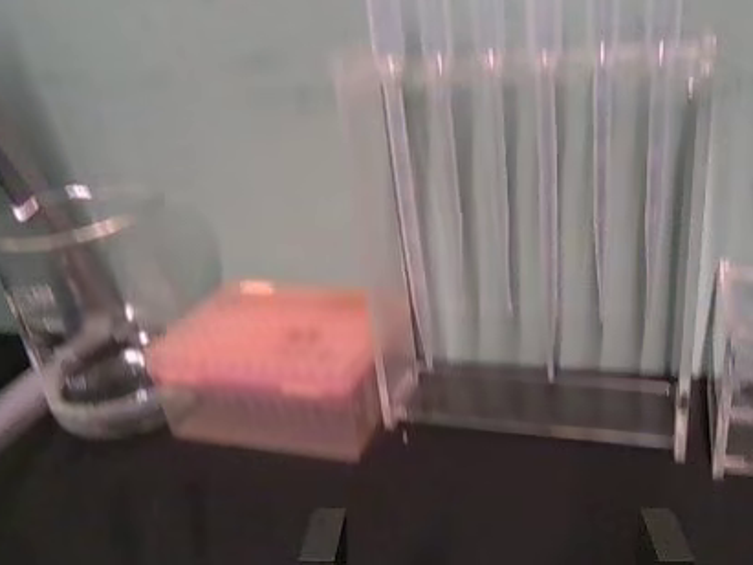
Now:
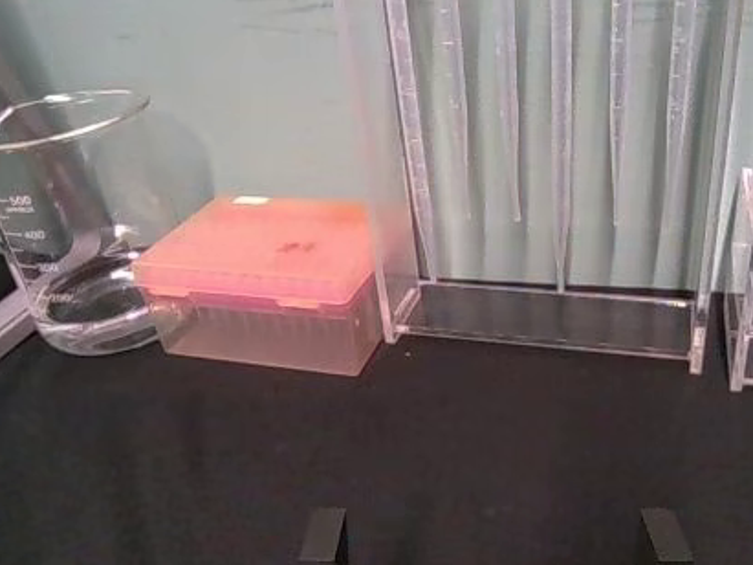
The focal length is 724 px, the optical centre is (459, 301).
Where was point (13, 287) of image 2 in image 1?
[27, 366]
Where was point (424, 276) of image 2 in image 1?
[421, 362]
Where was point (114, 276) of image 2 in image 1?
[125, 358]
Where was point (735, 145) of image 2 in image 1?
[712, 242]
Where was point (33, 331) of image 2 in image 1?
[46, 413]
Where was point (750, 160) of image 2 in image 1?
[727, 255]
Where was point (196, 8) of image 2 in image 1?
[212, 112]
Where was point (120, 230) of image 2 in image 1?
[130, 312]
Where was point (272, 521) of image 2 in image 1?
out of view
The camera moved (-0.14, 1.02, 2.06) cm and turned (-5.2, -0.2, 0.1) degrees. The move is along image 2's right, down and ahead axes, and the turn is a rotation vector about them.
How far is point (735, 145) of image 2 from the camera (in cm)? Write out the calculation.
Match in image 1: (712, 242)
Lens distortion: small
With the camera's turn undone = (712, 242) rotated by (5.2, 0.2, -0.1) degrees = (718, 175)
Disparity in y = 175 - 145 = 30 px
Pixels from centre = 175 - 301 = -126 px
Depth = (focal length * move down - pixels from centre * move ahead) / disparity = (724 * 1.02 - (-126) * 2.06) / 30 = (738.48 - (-259.56)) / 30 = 998.04 / 30 = 33.3 cm
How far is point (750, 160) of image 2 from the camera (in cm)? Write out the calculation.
Match in image 1: (727, 255)
Lens distortion: small
With the camera's turn undone = (727, 255) rotated by (5.2, 0.2, -0.1) degrees = (732, 188)
Disparity in y = 188 - 160 = 28 px
Pixels from centre = 188 - 301 = -113 px
Depth = (focal length * move down - pixels from centre * move ahead) / disparity = (724 * 1.02 - (-113) * 2.06) / 28 = (738.48 - (-232.78)) / 28 = 971.26 / 28 = 34.7 cm
